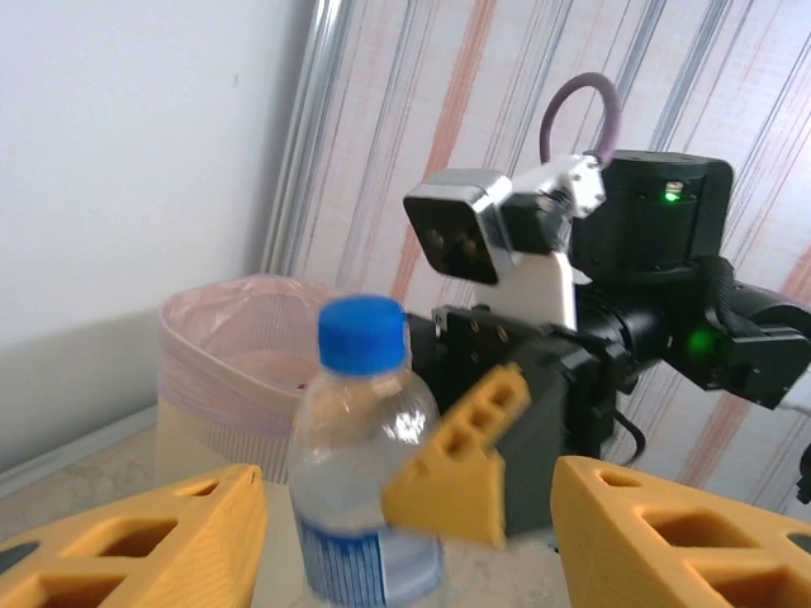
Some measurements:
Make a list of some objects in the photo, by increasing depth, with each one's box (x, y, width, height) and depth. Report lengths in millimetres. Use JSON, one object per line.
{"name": "white trash bin", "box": [156, 275, 181, 333], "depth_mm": 649}
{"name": "striped curtain", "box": [294, 0, 517, 510], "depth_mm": 777}

